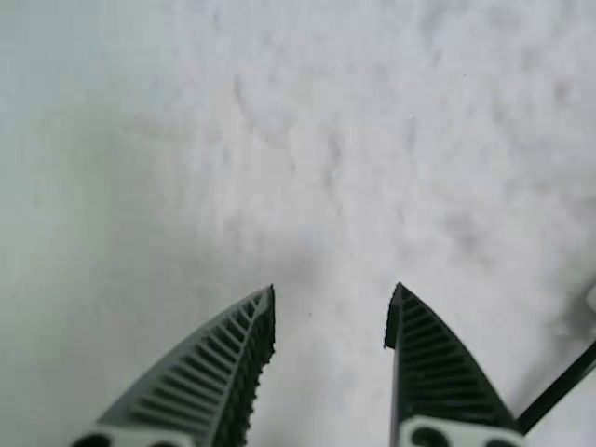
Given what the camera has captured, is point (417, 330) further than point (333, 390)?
No

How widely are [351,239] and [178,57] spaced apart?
9.9cm

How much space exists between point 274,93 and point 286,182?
3.4 cm

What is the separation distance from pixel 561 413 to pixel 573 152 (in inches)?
3.46

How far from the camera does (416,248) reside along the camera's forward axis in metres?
0.150

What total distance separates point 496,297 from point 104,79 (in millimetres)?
171

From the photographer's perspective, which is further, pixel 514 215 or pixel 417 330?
pixel 514 215

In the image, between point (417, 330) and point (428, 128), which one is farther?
point (428, 128)

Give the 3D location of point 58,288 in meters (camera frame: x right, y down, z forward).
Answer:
(-0.093, 0.028, 0.172)

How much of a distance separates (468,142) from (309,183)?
0.189 ft

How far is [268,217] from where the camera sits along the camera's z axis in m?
0.159

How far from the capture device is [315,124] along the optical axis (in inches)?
6.22

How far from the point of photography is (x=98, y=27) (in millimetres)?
176

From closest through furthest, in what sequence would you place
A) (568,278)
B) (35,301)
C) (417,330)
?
1. (417,330)
2. (568,278)
3. (35,301)

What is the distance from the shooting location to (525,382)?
143mm

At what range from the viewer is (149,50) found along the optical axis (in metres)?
0.172

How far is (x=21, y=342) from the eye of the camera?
172 mm

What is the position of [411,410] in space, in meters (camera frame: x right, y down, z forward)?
(0.023, 0.036, 0.081)

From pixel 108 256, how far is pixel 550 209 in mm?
163

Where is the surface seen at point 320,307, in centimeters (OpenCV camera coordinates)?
(1.1, 3.3, 15.4)

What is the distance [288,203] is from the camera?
0.518 ft

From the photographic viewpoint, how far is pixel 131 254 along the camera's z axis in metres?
0.167

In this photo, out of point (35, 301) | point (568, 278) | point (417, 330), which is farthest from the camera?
point (35, 301)
